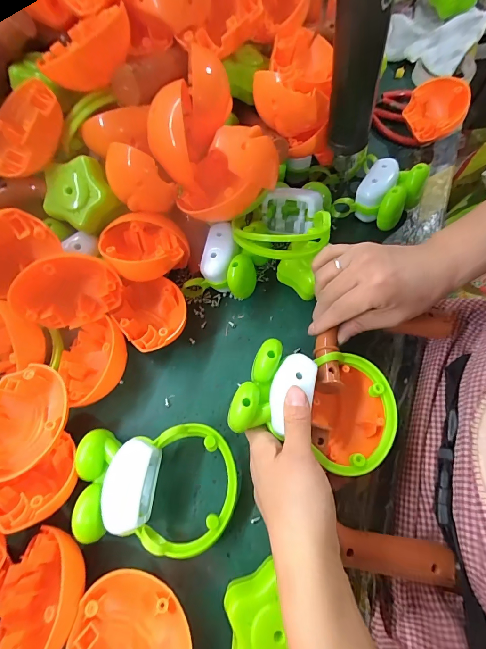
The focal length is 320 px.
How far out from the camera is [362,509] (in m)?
0.279

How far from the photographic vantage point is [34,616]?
9.98 inches

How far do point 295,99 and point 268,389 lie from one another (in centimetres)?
25.6

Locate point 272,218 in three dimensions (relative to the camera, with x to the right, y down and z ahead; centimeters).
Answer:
(3.4, -11.9, 36.4)

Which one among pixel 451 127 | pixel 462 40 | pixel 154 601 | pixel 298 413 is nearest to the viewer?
pixel 298 413

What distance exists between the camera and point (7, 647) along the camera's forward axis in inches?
9.13

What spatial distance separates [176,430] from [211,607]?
0.143 m

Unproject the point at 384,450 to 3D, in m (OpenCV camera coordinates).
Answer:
(0.111, 0.099, 0.254)

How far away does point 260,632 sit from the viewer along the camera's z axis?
8.37 inches

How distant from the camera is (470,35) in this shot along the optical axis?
0.537m

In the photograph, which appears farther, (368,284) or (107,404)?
(107,404)

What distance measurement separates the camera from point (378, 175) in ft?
1.203

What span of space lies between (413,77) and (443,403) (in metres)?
0.534

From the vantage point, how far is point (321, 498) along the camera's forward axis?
0.656ft

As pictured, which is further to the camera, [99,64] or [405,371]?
[405,371]

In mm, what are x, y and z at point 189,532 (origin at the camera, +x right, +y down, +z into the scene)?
(-46, 179, 279)

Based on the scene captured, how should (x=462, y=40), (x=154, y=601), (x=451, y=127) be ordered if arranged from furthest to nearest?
(x=462, y=40) → (x=451, y=127) → (x=154, y=601)

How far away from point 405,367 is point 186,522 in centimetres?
25.3

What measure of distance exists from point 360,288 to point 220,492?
21.5cm

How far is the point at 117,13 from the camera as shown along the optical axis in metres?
0.255

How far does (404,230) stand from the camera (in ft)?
1.303

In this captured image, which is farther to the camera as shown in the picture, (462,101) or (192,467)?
(462,101)

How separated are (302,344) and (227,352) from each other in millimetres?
79
